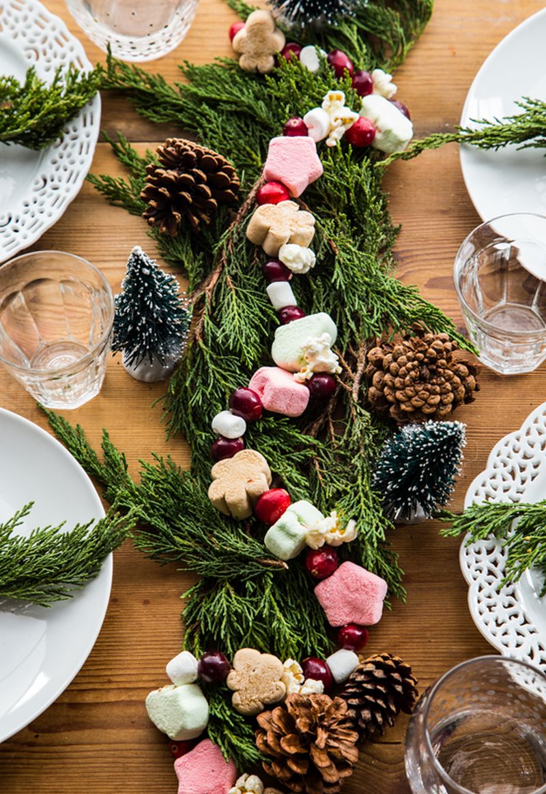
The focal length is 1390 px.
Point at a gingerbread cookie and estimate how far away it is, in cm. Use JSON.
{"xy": [239, 483], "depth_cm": 83.4}
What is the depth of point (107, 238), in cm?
92.7
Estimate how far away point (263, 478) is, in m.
0.84
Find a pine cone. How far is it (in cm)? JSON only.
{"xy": [420, 376], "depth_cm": 84.7}
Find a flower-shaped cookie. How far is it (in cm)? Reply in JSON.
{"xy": [255, 681], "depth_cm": 80.6}
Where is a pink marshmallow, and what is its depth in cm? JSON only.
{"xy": [352, 595], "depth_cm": 82.5}
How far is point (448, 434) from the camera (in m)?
0.81
